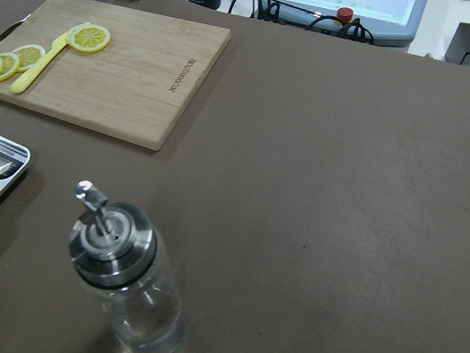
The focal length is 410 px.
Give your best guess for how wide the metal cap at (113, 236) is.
5.2 centimeters, roughly.
